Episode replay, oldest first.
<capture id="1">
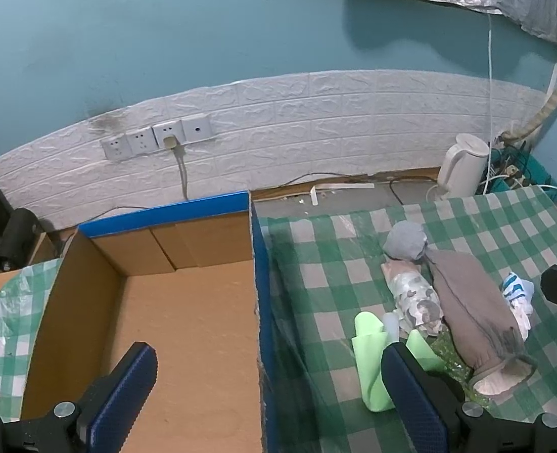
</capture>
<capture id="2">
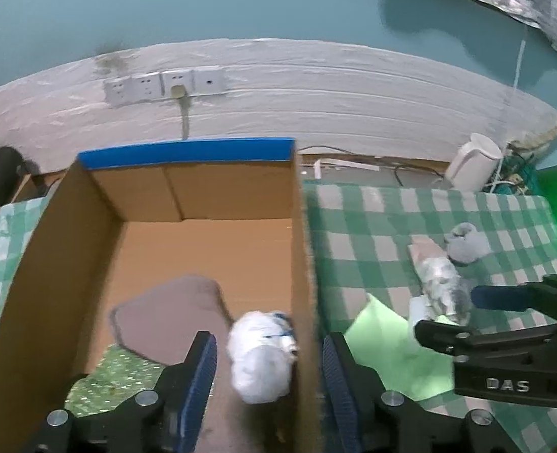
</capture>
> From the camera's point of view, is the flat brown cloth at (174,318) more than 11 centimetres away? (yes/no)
Yes.
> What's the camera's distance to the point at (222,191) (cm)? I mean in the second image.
31.5 centimetres.
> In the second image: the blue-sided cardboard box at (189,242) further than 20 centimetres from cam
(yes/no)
Yes.
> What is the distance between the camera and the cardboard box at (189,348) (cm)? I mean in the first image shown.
32.4 centimetres.
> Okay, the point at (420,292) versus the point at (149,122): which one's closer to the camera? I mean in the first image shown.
The point at (420,292).
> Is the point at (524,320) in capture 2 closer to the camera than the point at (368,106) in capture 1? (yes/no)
Yes.
